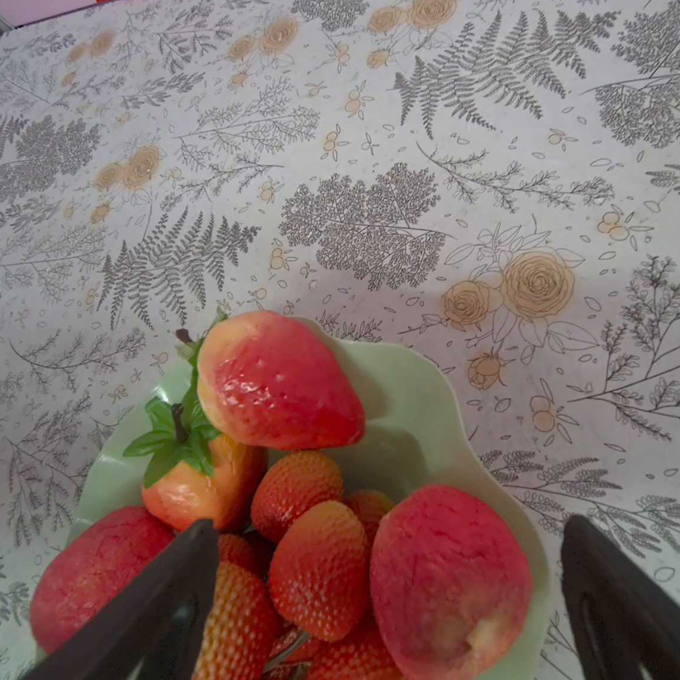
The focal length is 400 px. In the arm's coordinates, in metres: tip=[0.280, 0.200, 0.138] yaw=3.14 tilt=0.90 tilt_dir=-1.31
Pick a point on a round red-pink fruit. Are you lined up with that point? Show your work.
Round red-pink fruit: pixel (449, 578)
Spot straight below the gripper: (425, 525)
Gap right in the image ≈ 0.007 m
Gap up in the image ≈ -0.013 m
Image right, in the arm's axes = (cos(yaw), sin(yaw)) = (cos(3.14), sin(3.14)) = (-1.000, 0.002)
Image up, in the arm's axes = (-sin(yaw), cos(yaw)) = (-0.002, -1.000)
Move = gap right · image right + gap up · image up = 0.007 · (-1.000, 0.002) + (-0.013) · (-0.002, -1.000) = (-0.007, 0.013) m
Goal = tip + move = (0.280, 0.200) + (-0.007, 0.013) = (0.273, 0.213) m
Length of the move = √((-0.007)² + 0.013²) = 0.015 m
Lined up (within 0.02 m)? 0.015 < 0.02, so yes
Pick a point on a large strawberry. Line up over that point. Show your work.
Large strawberry: pixel (280, 380)
Spot straight below the gripper: (425, 525)
Gap right in the image ≈ -0.054 m
Gap up in the image ≈ 0.048 m
Image right, in the arm's axes = (cos(yaw), sin(yaw)) = (cos(3.14), sin(3.14)) = (-1.000, 0.002)
Image up, in the arm's axes = (-sin(yaw), cos(yaw)) = (-0.002, -1.000)
Move = gap right · image right + gap up · image up = -0.054 · (-1.000, 0.002) + 0.048 · (-0.002, -1.000) = (0.054, -0.048) m
Goal = tip + move = (0.280, 0.200) + (0.054, -0.048) = (0.334, 0.152) m
Length of the move = √(0.054² + (-0.048)²) = 0.072 m
Lined up before moving (within 0.02 m)? 0.072 ≥ 0.02, so no
